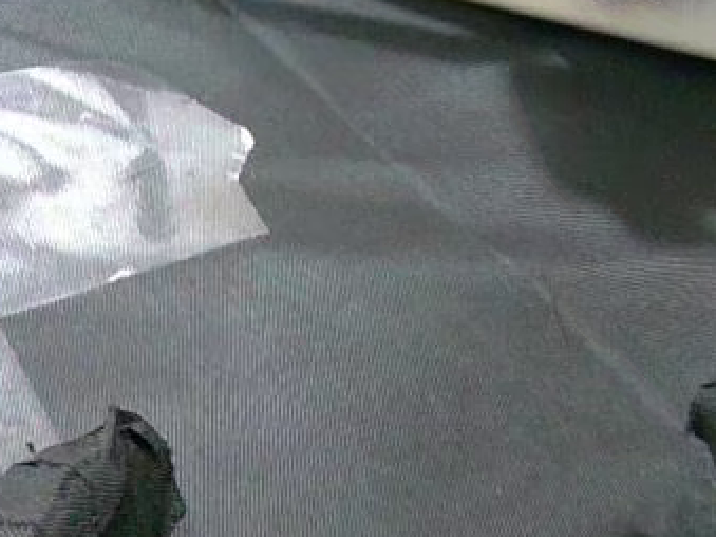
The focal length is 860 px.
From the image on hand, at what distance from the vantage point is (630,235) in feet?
0.56

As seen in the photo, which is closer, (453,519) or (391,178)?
(453,519)

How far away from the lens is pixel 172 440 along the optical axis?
118 millimetres

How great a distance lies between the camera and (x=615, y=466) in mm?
129

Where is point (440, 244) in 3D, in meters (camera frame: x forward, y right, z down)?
(0.162, 0.015, -0.004)

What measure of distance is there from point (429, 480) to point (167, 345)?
0.04 metres

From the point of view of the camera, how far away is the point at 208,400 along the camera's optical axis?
12.4 cm

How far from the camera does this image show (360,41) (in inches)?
7.85

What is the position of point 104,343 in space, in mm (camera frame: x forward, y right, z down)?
(128, -38, 11)

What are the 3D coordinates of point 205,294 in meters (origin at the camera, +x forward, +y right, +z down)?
(0.139, -0.025, 0.004)

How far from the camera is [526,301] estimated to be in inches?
6.11

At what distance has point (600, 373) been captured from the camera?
0.477 ft

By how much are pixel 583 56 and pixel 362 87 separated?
0.06 metres

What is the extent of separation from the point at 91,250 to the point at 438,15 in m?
0.11

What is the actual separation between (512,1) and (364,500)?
5.55 inches

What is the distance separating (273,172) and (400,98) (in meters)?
0.04

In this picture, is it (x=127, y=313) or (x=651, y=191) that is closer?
(x=127, y=313)

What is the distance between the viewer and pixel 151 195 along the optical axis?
15.3 cm

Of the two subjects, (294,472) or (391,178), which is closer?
(294,472)

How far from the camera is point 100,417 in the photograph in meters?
0.12

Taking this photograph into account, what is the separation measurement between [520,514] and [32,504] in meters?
0.07
